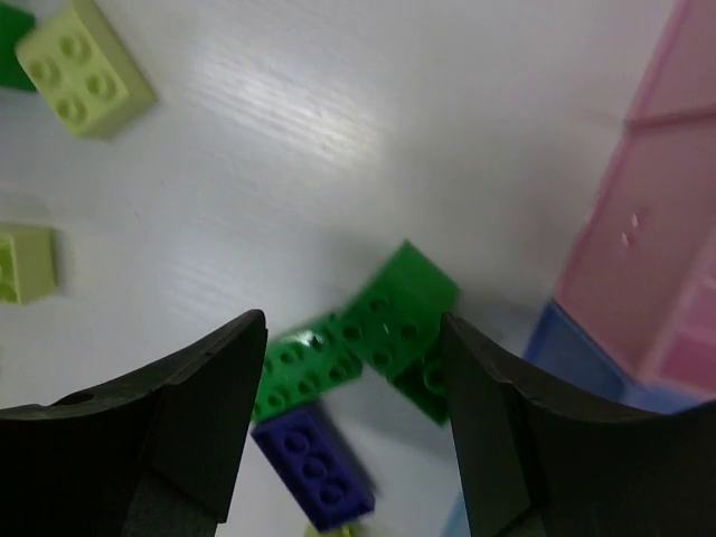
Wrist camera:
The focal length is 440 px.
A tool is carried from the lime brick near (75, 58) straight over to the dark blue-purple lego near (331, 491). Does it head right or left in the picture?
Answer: Right.
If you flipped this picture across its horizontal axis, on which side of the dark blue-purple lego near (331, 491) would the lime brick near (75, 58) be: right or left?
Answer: Left.
